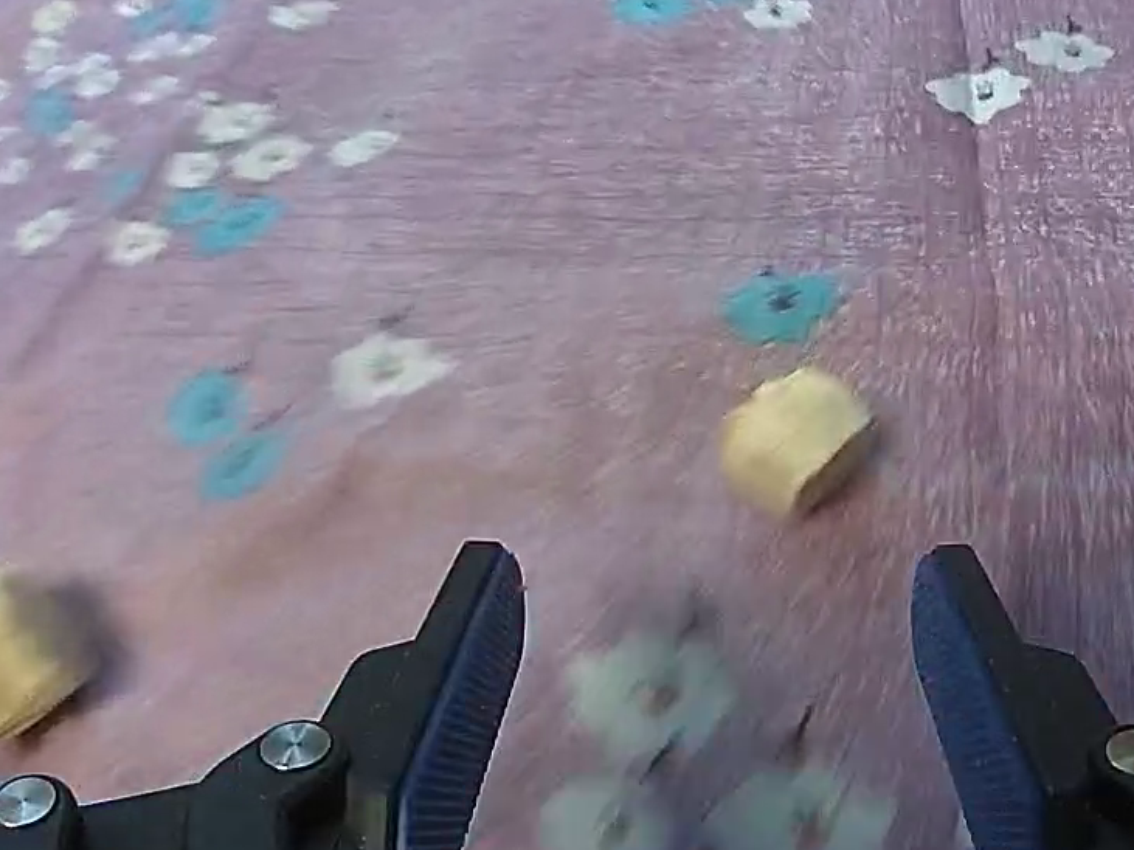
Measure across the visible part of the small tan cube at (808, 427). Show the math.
True size ≈ 2.6 cm
Endpoints: (741, 495), (848, 388)
Apparent size = sqrt((848 - 741)^2 + (495 - 388)^2) = 151 px
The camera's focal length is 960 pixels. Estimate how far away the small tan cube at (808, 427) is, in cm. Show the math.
Depth = focal length * true size / apparent size = 960 * 2.6 / 151 = 16.5 cm
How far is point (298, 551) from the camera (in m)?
0.18
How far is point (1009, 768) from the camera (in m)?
0.08
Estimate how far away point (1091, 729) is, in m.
0.08
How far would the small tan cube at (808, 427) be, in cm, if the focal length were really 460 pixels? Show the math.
Depth = focal length * true size / apparent size = 460 * 2.6 / 151 = 7.9 cm
